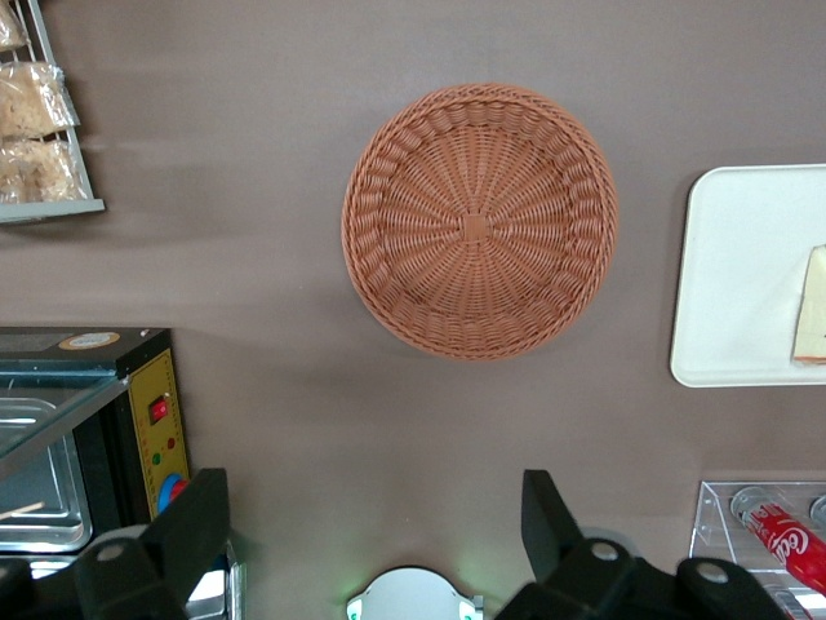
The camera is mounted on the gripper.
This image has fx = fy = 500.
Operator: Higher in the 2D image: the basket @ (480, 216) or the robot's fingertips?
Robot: the basket @ (480, 216)
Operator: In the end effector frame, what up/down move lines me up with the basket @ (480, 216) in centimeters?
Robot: 9.7 centimeters up
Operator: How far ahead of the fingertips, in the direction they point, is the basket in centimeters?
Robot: 42.9 centimeters
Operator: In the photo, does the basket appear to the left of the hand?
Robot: nope
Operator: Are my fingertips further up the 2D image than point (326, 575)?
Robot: yep
